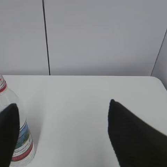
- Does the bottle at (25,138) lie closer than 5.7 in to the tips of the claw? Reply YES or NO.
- NO.
